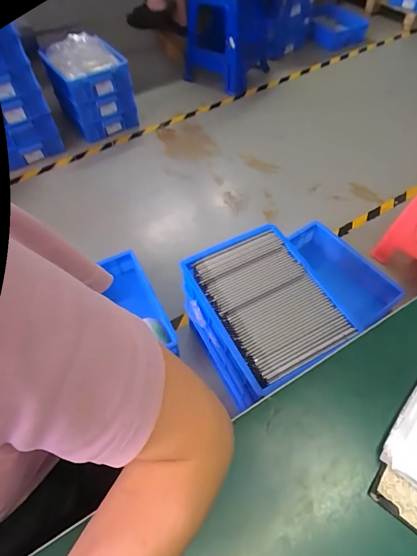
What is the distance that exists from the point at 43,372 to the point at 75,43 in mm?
1408

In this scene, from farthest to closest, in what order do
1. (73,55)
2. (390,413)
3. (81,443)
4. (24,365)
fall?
(73,55) → (390,413) → (81,443) → (24,365)

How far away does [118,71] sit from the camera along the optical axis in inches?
48.55

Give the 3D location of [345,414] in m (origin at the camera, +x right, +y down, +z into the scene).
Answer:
(0.121, 0.121, 0.304)

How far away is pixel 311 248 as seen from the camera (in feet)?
4.034

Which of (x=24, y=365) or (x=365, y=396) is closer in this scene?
(x=24, y=365)

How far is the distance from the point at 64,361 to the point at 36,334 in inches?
0.77

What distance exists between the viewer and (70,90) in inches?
49.44

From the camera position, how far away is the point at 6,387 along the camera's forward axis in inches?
5.97

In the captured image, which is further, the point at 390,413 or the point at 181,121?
the point at 181,121

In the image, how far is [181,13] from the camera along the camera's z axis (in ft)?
4.373

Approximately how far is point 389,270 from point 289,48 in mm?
1105

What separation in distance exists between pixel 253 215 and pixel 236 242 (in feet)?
1.542

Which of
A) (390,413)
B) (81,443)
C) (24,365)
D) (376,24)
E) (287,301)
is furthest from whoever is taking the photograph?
(376,24)

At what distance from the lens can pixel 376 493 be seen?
0.881 ft

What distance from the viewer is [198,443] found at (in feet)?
0.764

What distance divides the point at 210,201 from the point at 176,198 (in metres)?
0.137

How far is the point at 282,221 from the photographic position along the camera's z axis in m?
1.346

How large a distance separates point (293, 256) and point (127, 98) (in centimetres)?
93.7

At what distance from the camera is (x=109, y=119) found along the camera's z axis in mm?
1382

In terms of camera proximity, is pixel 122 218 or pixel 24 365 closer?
pixel 24 365

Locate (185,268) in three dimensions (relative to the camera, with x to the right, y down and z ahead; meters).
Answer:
(-0.058, -0.024, 0.876)

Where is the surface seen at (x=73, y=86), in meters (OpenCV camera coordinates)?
(-0.488, -0.690, 1.240)
